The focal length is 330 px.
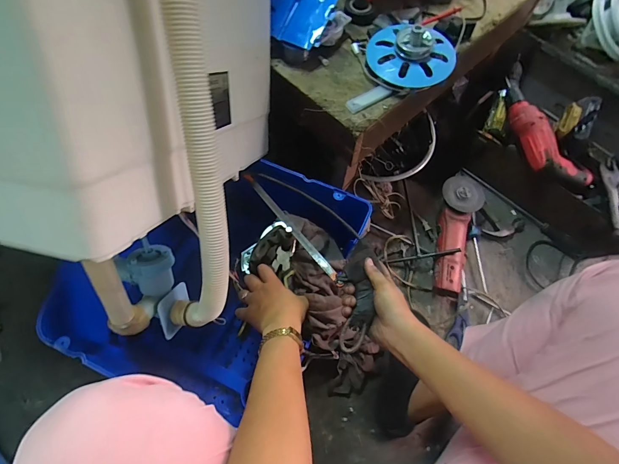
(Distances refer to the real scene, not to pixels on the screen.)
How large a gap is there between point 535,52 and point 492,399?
898 millimetres

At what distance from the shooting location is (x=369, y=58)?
0.582 metres

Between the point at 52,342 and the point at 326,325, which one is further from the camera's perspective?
the point at 326,325

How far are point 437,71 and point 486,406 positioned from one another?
19.93 inches

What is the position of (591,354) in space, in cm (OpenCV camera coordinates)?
(35.2, 15.4, 41.4)

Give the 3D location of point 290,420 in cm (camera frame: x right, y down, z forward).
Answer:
(-1.9, 19.5, 34.1)

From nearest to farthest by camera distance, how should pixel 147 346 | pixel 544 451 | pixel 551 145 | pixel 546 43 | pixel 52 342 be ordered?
pixel 544 451 < pixel 52 342 < pixel 147 346 < pixel 551 145 < pixel 546 43

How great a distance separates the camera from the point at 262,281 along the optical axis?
1.774 feet

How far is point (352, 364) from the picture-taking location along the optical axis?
651 mm

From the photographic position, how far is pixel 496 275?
80.2 cm

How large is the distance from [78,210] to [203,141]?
12.5 centimetres

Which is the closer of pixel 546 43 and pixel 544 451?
pixel 544 451

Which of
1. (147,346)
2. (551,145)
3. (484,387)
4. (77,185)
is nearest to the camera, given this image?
(77,185)

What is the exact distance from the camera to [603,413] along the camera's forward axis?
15.47 inches

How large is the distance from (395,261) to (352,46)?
18.79 inches

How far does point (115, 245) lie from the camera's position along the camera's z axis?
0.317 meters

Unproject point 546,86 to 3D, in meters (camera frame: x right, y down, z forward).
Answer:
(0.621, -0.380, 0.865)

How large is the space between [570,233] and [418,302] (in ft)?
1.352

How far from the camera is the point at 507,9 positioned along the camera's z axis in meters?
0.679

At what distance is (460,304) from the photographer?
74.6 cm

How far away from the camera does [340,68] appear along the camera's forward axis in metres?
0.597

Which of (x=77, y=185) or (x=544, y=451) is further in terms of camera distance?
(x=544, y=451)

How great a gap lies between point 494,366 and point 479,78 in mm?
794
